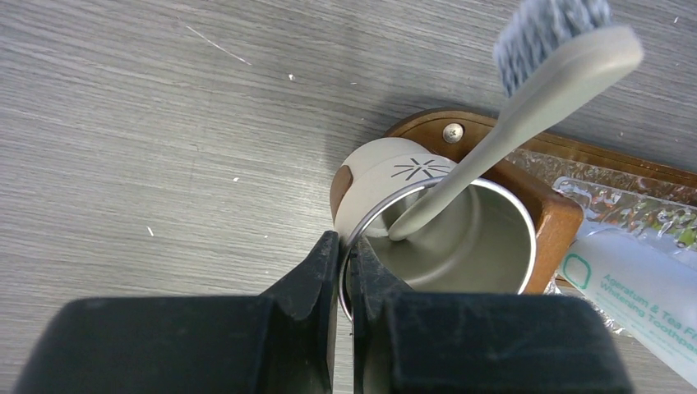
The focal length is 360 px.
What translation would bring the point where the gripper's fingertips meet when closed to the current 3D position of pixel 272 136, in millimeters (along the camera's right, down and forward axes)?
(-44, -56, 68)

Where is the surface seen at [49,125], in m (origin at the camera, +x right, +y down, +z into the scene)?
(-0.171, -0.042, 0.201)

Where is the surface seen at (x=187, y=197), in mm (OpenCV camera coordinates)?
(-103, -1, 228)

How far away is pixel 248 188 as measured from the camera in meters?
0.23

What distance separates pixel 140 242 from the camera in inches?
9.36

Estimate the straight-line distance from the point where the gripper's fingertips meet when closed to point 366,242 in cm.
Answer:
2.2

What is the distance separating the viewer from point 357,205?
0.446ft

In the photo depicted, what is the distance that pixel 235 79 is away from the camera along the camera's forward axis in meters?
0.20

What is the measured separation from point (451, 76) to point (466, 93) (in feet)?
0.05

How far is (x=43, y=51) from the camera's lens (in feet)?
0.61

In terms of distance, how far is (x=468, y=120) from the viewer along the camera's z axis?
0.649 ft

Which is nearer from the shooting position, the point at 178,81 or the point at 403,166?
the point at 403,166

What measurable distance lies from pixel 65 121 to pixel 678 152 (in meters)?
0.40

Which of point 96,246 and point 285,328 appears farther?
point 96,246

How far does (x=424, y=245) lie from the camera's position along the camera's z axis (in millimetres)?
177

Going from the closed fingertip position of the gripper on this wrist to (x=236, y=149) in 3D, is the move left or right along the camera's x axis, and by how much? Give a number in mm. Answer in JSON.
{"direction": "left", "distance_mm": 66}

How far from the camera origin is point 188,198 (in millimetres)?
228

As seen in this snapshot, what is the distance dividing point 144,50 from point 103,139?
59mm

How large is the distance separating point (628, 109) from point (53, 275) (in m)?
0.41

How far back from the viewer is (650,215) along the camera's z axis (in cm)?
23.4

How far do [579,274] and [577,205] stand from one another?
3.7cm

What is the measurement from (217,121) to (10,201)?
0.14 metres

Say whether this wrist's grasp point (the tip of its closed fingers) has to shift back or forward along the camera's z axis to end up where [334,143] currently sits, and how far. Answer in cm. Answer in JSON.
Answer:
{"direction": "forward", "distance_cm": 7.4}

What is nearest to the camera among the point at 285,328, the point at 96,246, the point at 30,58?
the point at 285,328

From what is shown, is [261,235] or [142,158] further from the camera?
[261,235]

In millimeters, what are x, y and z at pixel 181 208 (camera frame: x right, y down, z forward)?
(-109, 6, 231)

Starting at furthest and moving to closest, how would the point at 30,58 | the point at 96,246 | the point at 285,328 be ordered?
1. the point at 96,246
2. the point at 30,58
3. the point at 285,328
